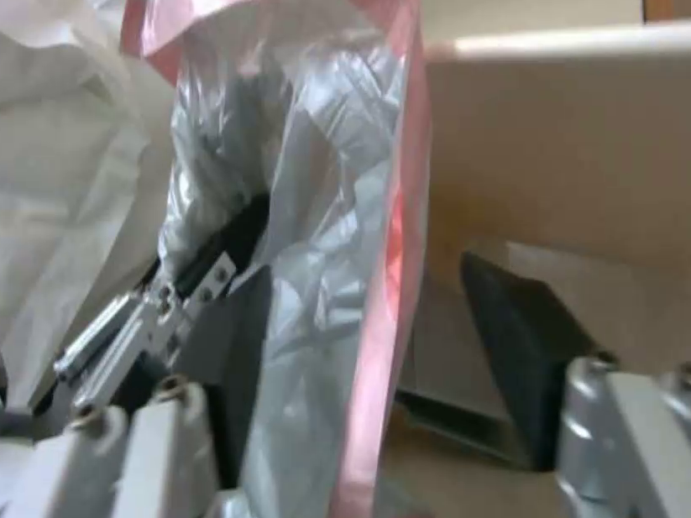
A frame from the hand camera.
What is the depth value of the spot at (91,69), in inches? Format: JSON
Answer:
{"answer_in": 12.7}
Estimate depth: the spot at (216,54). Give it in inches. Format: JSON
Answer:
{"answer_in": 6.2}
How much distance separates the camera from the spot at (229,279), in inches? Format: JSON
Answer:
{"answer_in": 7.3}
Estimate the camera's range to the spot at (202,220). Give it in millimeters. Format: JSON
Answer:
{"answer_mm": 185}
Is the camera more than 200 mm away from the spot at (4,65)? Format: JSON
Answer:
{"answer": true}
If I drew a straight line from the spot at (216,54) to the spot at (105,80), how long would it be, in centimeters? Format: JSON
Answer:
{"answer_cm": 24.3}
